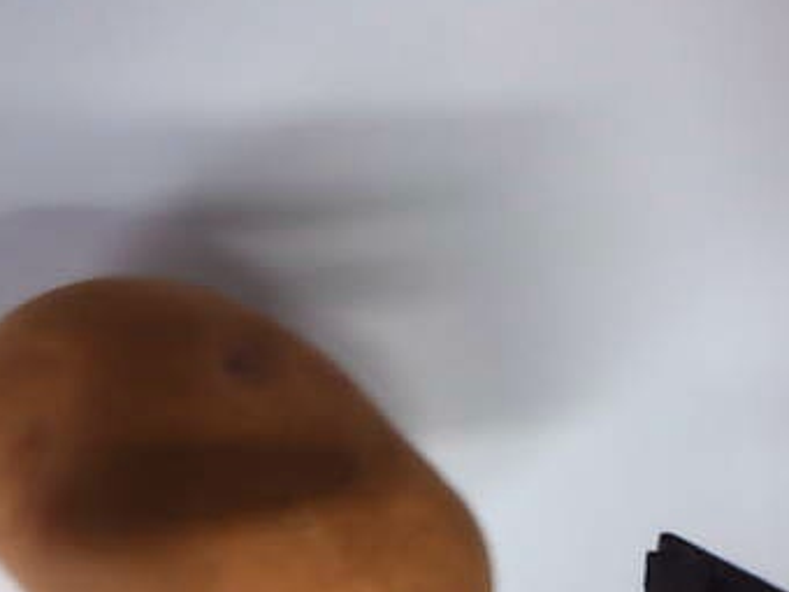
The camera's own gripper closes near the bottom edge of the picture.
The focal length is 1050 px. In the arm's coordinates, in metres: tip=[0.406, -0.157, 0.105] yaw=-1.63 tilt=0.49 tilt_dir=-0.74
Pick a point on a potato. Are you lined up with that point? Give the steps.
Potato: at (219, 523)
Where the gripper would land: (267, 558)
Offset right in the image: about -0.006 m
Offset up in the image: about 0.006 m
Image right, in the arm's axes = (cos(yaw), sin(yaw)) = (cos(-1.63), sin(-1.63)) = (-0.059, -0.998)
Image up, in the arm's axes = (-sin(yaw), cos(yaw)) = (0.998, -0.059)
Move = offset right * image right + offset up * image up = -0.006 * (-0.059, -0.998) + 0.006 * (0.998, -0.059) = (0.006, 0.006) m
New position = tip + move = (0.406, -0.157) + (0.006, 0.006) = (0.412, -0.151) m
Distance to move = sqrt(0.006^2 + 0.006^2) = 0.008 m
Lined up (within 0.02 m)? 0.008 < 0.02, so yes
